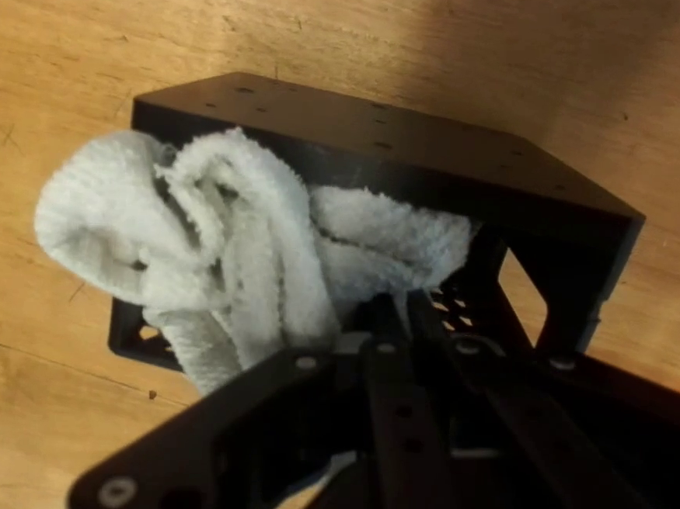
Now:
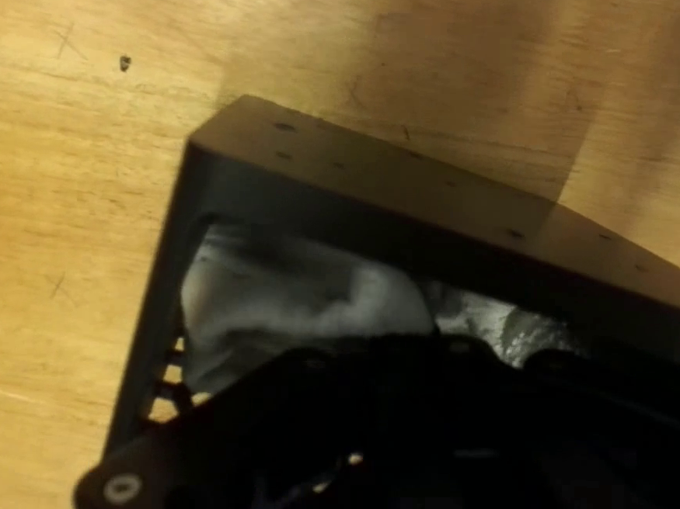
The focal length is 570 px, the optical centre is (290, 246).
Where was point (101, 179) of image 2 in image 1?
[45, 44]
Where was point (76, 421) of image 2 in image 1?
[18, 259]
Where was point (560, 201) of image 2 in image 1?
[433, 99]
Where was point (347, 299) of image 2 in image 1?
moved
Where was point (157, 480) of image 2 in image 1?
on the gripper
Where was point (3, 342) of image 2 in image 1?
out of view
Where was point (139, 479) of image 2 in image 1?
on the gripper
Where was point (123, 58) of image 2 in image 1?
out of view
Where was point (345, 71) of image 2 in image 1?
out of view
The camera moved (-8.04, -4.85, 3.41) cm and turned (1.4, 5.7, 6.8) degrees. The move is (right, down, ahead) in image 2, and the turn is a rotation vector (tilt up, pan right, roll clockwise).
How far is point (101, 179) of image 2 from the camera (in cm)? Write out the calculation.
In image 1: (45, 44)
Lens distortion: small
With the camera's turn undone = (45, 44) rotated by (-1.4, -5.7, -6.8) degrees = (-46, 85)
Disparity in x = -46 - 101 = -147 px
Pixels from centre = -46 - 290 = -336 px
Depth = (focal length × move right - pixels from centre × move ahead) / disparity = (570 × (-8.04) - (-336) × 3.41) / (-147) = (-4582.8 - (-1145.76)) / (-147) = -3437.04 / (-147) = 23.4 cm
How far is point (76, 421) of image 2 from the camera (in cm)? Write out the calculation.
In image 1: (18, 259)
Lens distortion: small
With the camera's turn undone = (18, 259) rotated by (-1.4, -5.7, -6.8) degrees = (-51, 311)
Disparity in x = -51 - 76 = -127 px
Pixels from centre = -51 - 290 = -341 px
Depth = (focal length × move right - pixels from centre × move ahead) / disparity = (570 × (-8.04) - (-341) × 3.41) / (-127) = (-4582.8 - (-1162.81)) / (-127) = -3419.99 / (-127) = 26.9 cm
